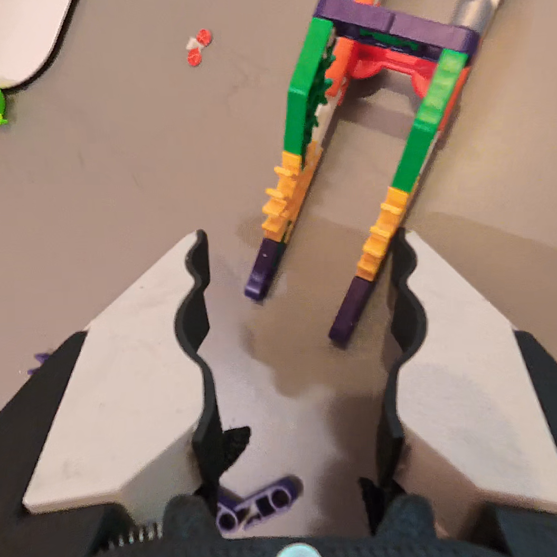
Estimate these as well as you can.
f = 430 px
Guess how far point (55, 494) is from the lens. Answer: 6.3 cm.
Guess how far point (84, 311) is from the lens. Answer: 18.8 cm.
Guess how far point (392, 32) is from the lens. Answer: 11.2 cm.
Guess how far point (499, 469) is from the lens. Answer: 6.2 cm.
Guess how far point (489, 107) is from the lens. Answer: 14.2 cm.
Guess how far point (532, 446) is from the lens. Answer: 6.5 cm.
